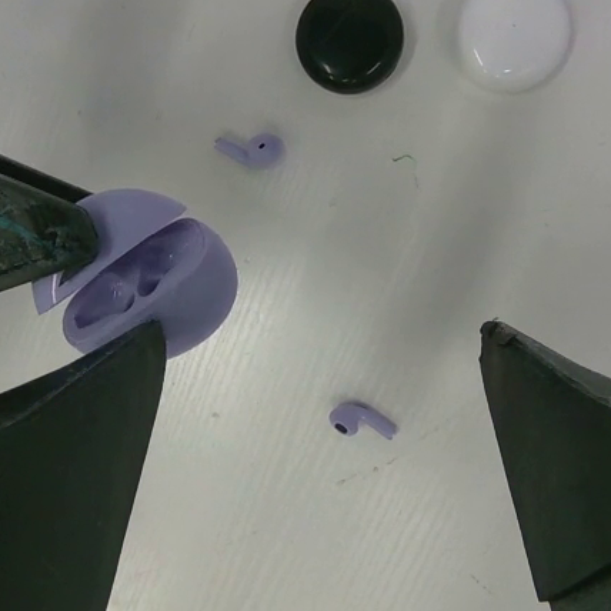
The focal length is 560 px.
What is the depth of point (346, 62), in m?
0.246
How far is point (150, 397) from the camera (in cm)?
13.7
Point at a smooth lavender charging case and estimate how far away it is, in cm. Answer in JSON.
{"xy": [164, 269], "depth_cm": 13.9}
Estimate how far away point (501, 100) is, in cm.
25.6
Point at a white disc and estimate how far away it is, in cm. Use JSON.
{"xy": [514, 26], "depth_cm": 23.4}
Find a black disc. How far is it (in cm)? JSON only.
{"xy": [349, 29], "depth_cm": 24.4}
